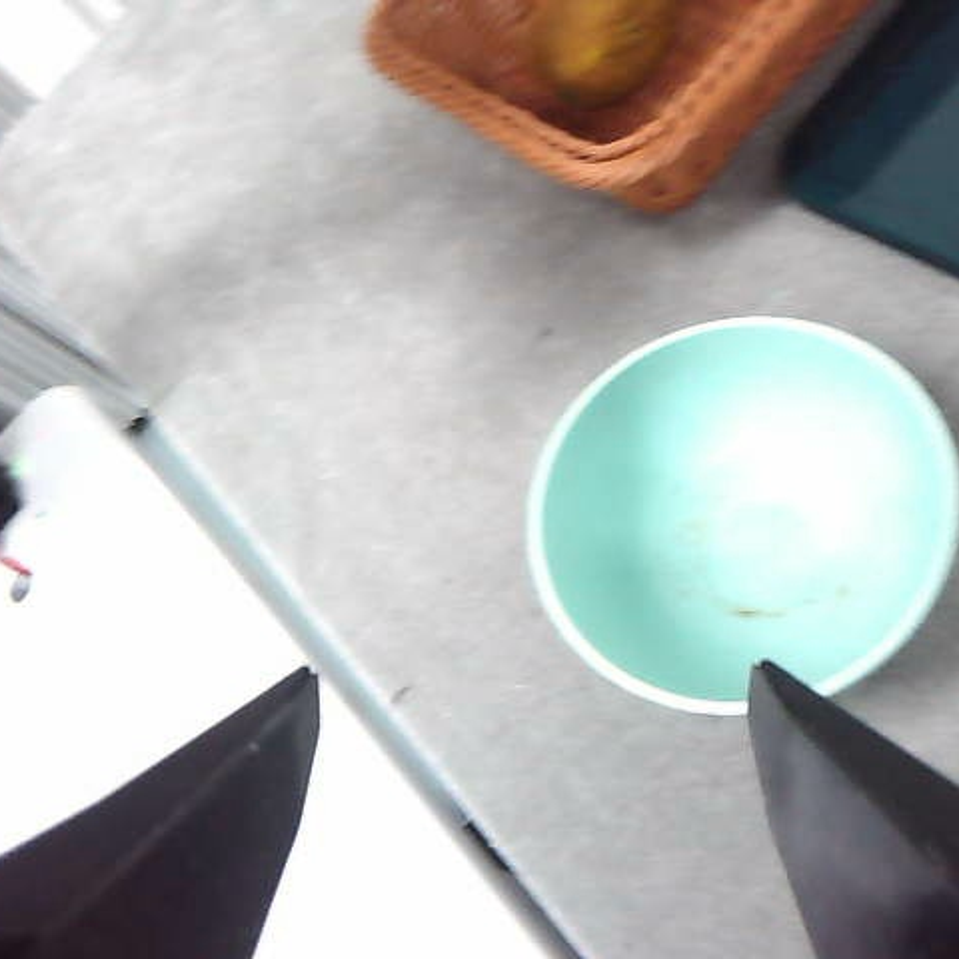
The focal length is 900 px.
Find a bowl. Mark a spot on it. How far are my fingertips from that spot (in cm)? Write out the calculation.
Where the fingertips would meet: pixel (538, 693), depth ≈ 12.3 cm
Bowl: pixel (748, 494), depth ≈ 31.0 cm
Forward = object depth - fingertip depth = 31.0 - 12.3 = 18.7 cm
Right of the fingertips ≈ 7.4 cm
Down from the fingertips ≈ -2.4 cm
Distance = √(forward² + right² + down²) = √(18.7² + 7.4² + (-2.4)²) = 20.3 cm
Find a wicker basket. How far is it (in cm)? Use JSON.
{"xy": [656, 148], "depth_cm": 31.0}
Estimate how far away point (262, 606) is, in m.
0.38
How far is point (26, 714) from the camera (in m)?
0.40
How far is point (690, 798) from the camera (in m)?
0.28
